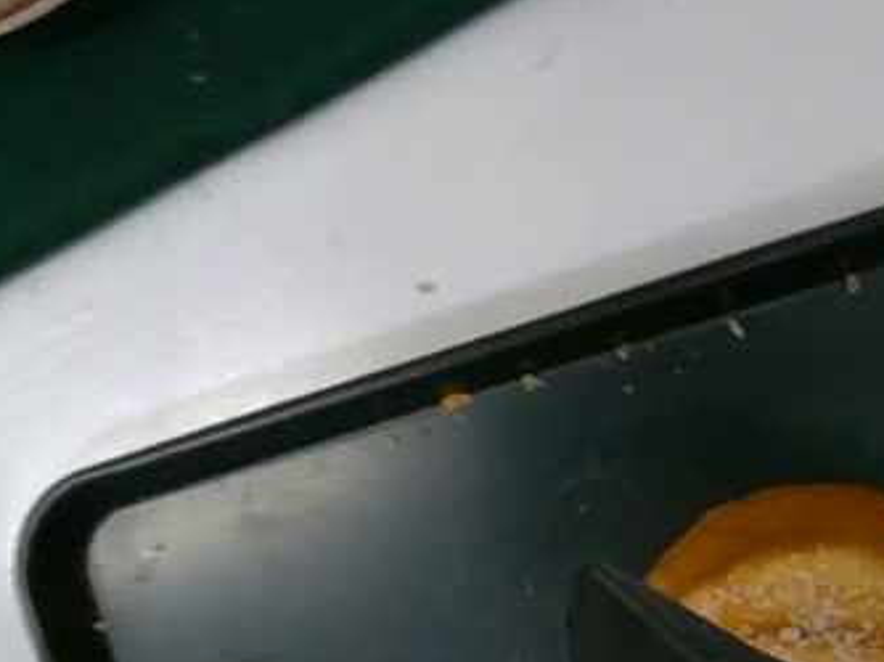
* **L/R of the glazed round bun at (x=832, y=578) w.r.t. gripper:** right
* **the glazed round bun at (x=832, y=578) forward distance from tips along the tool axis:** 51 mm
